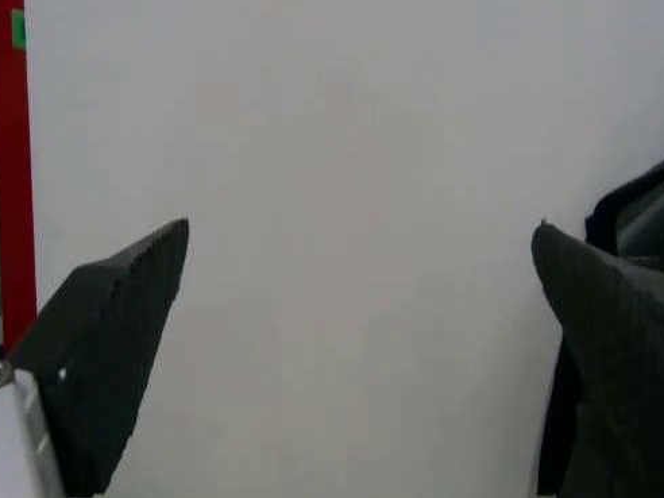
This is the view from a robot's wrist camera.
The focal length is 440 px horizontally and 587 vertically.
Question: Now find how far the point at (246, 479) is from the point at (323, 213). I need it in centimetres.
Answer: The distance is about 27.2 cm.

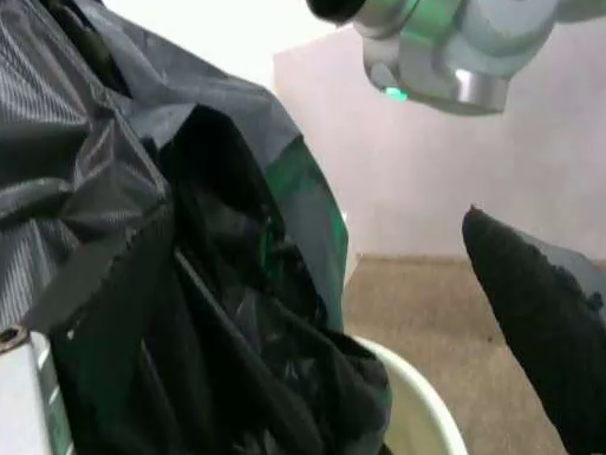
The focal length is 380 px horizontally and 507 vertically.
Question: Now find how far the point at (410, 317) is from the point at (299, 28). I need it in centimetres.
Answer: The distance is about 61.0 cm.

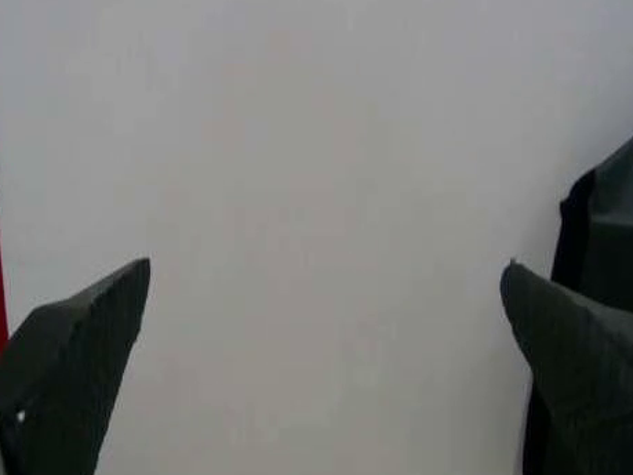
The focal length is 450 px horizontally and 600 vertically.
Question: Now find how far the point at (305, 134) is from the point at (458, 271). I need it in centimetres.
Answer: The distance is about 19.3 cm.

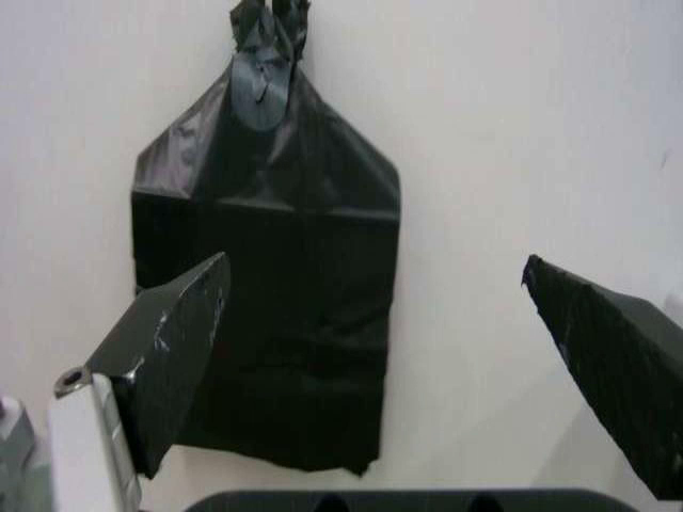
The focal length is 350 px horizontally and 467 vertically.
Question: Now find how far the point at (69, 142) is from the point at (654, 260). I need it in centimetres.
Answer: The distance is about 72.2 cm.

